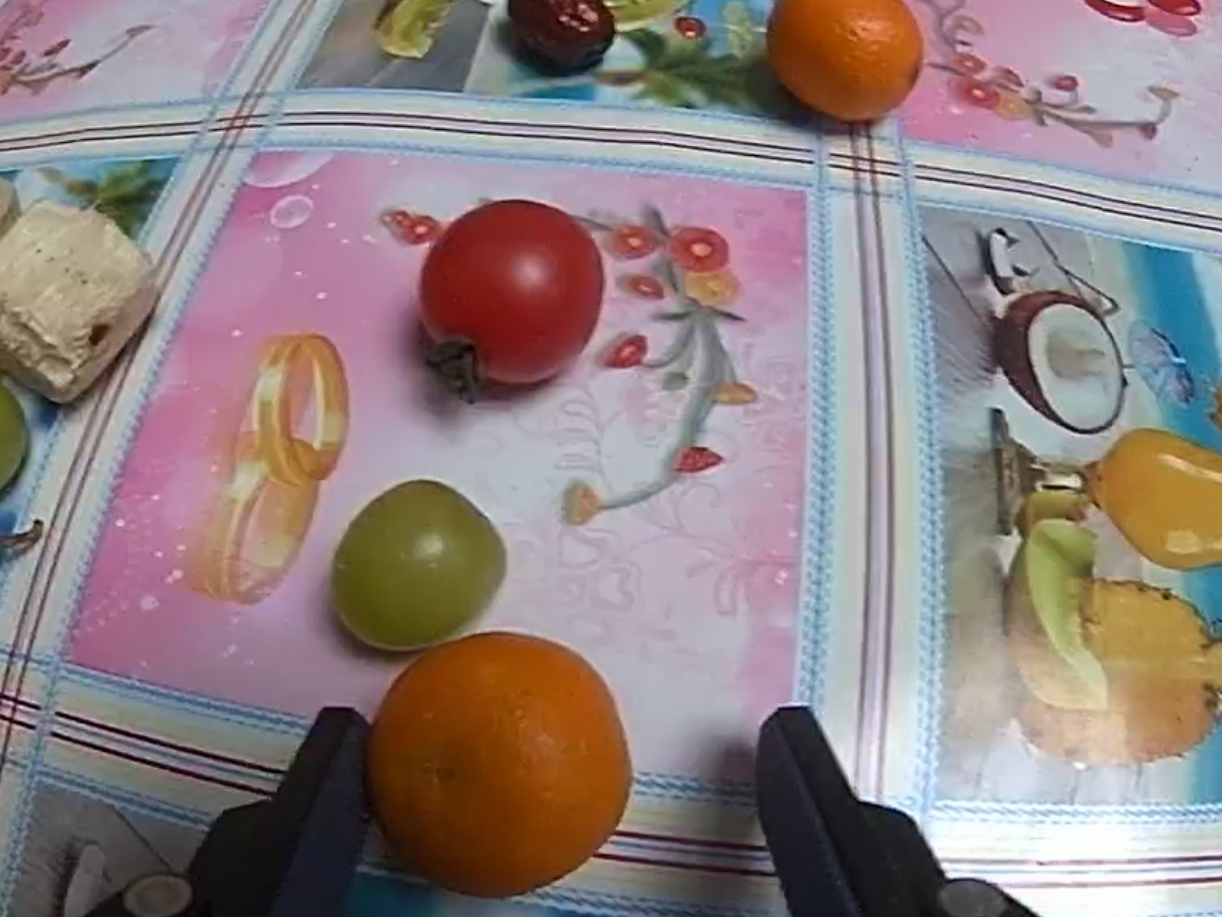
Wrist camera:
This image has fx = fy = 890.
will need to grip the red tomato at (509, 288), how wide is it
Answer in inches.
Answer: 1.2
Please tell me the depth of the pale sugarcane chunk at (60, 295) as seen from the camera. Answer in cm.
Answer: 13.8
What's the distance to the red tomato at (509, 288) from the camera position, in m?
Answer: 0.136
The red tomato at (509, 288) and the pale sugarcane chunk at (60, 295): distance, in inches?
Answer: 3.2
